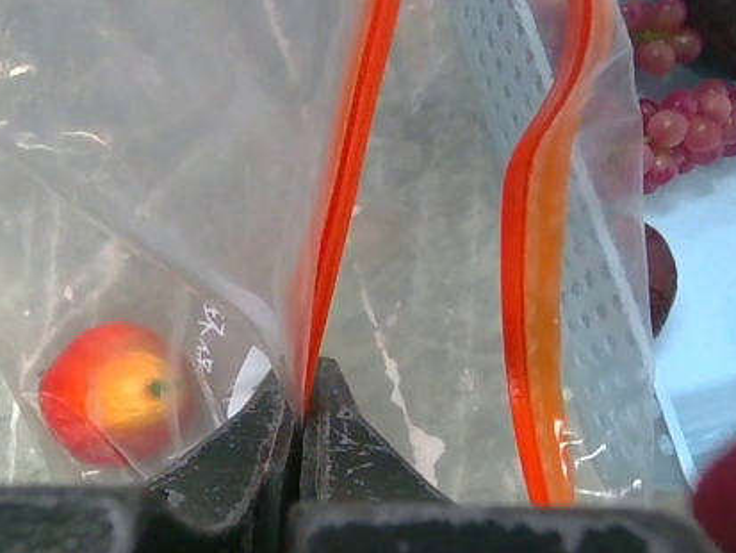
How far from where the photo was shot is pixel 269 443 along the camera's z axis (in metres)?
0.099

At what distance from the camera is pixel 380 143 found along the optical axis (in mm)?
371

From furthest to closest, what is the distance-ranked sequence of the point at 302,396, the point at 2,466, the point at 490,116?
the point at 490,116
the point at 2,466
the point at 302,396

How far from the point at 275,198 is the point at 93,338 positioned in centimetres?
11.6

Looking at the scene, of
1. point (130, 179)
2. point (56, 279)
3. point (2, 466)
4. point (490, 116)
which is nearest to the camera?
point (2, 466)

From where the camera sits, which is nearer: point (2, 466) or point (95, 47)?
point (2, 466)

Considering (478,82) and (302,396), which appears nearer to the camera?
(302,396)

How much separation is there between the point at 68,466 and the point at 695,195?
353 mm

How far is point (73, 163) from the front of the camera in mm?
338

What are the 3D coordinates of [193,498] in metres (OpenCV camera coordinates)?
(-0.020, 0.026, 0.079)

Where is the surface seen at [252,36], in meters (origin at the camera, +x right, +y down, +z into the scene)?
(-0.063, -0.131, 0.380)

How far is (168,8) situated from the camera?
375 millimetres

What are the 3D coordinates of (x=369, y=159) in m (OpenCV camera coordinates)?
(0.001, -0.061, 0.368)

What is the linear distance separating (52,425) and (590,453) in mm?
241

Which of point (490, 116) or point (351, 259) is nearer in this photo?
point (351, 259)

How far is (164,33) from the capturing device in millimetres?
371

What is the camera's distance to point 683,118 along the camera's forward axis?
35.0 centimetres

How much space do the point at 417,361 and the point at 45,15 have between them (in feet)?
0.861

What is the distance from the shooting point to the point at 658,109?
0.356 metres

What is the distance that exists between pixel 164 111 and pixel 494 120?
172mm

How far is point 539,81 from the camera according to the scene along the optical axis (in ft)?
1.002

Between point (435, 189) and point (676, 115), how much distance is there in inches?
4.84

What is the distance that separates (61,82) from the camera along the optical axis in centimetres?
34.9
